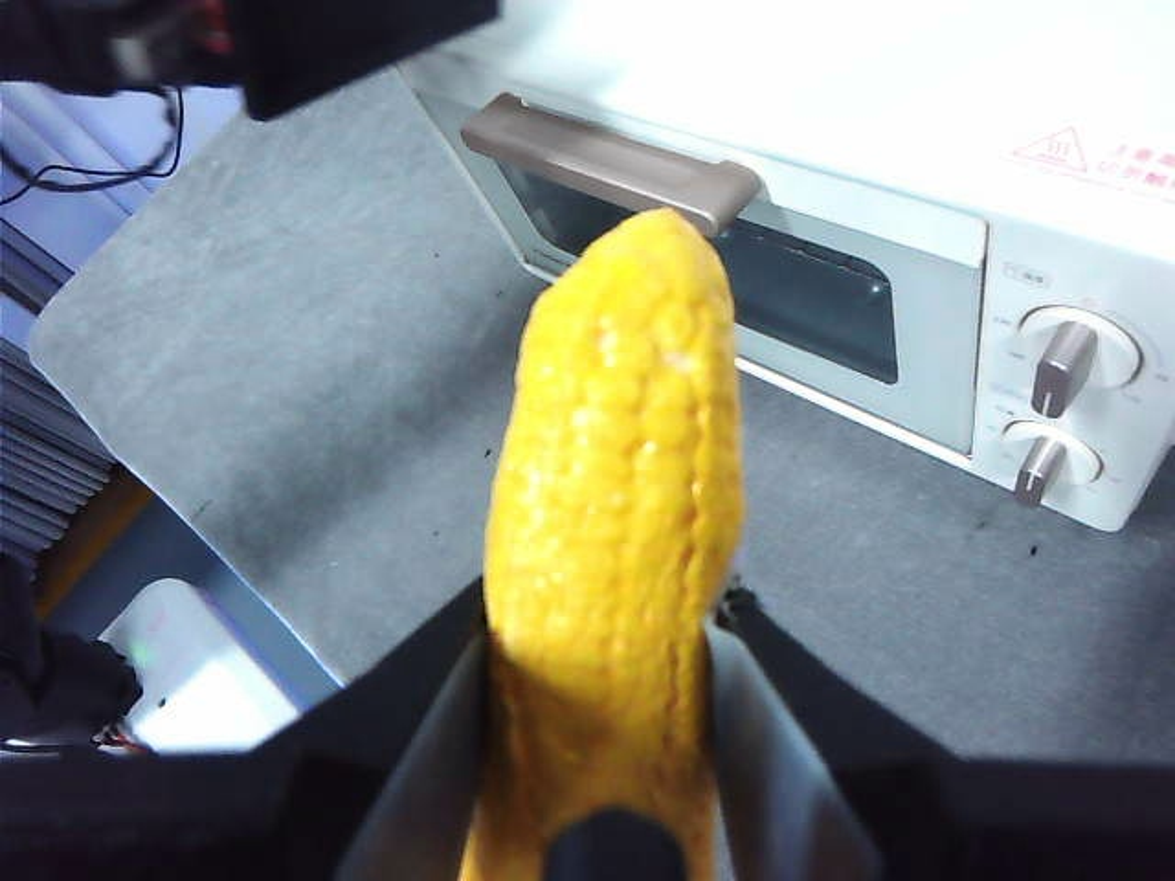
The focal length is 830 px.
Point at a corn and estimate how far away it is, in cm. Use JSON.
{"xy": [617, 487], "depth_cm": 10.4}
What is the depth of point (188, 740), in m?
0.479
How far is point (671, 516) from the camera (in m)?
0.104
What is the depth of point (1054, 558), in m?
0.381
